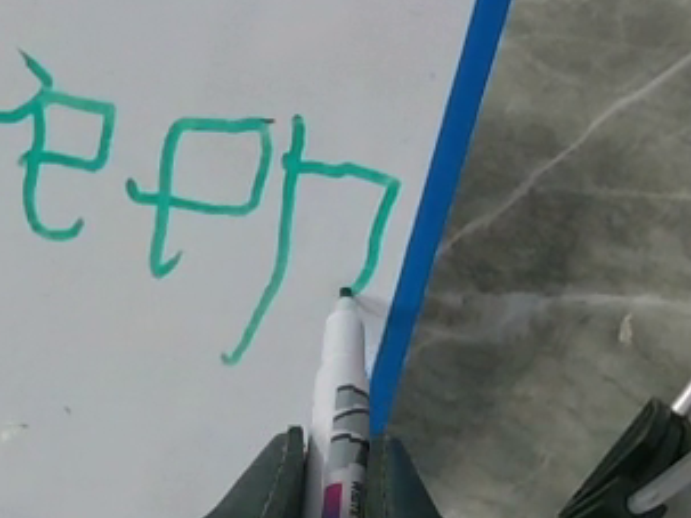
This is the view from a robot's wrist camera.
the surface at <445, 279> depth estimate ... 25.8 cm
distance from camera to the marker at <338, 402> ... 14.8 cm
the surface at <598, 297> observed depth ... 24.6 cm
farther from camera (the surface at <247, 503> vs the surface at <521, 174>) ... the surface at <521, 174>
